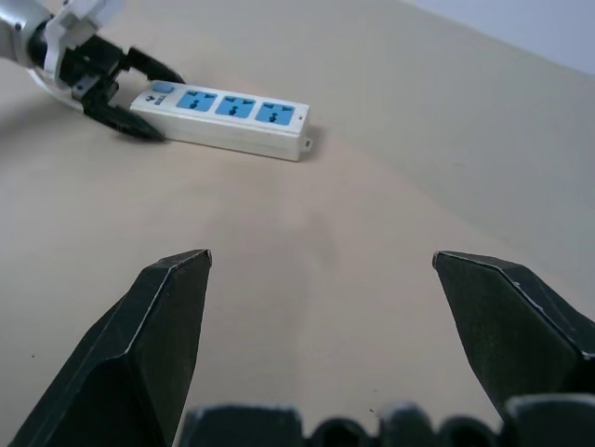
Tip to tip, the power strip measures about eighteen centimetres.
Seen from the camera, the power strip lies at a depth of thirty-six centimetres.
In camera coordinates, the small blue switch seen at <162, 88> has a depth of thirty-nine centimetres.
